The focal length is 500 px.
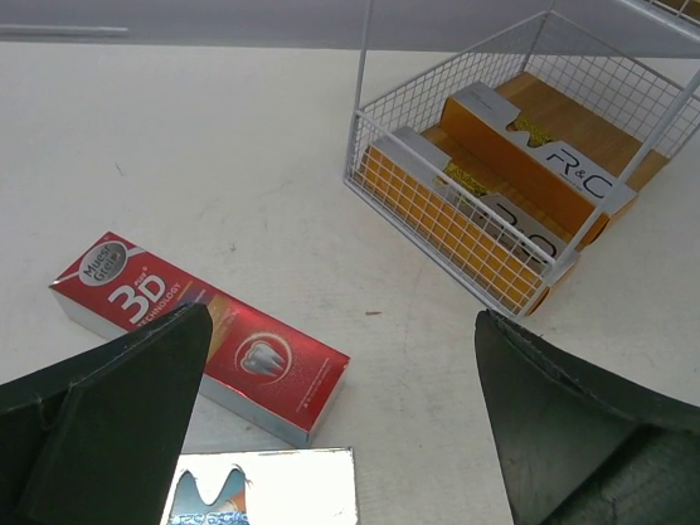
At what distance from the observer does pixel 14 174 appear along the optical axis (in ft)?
1.37

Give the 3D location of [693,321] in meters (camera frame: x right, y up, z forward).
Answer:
(0.291, -0.050, 0.411)

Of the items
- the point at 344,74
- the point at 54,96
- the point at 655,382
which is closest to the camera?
the point at 655,382

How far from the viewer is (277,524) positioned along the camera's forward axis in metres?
0.26

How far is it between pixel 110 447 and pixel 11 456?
1.08 inches

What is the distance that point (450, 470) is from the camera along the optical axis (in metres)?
0.32

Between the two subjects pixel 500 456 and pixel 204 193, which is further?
pixel 204 193

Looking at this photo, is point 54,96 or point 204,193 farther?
point 54,96

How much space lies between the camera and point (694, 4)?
19.9 centimetres

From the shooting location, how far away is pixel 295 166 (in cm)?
46.1

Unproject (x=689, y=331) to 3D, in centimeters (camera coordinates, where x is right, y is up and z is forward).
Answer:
(28.3, -5.8, 40.5)

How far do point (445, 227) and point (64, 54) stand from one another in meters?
0.44

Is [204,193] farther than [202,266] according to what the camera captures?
Yes

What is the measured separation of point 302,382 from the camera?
30.1 centimetres

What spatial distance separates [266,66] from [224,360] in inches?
14.43

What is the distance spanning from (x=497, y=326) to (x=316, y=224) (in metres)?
0.31

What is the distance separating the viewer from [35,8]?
54.3 centimetres

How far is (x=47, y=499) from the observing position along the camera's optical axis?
0.07 metres

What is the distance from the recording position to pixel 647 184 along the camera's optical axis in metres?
0.51

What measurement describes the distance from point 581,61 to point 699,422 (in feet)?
2.22

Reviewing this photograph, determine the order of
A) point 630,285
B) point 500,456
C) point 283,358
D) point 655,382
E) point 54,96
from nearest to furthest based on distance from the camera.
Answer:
1. point 500,456
2. point 283,358
3. point 655,382
4. point 630,285
5. point 54,96

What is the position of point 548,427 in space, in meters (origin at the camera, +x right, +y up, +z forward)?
(0.038, -0.032, 0.095)

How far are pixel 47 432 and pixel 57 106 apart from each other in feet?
1.62
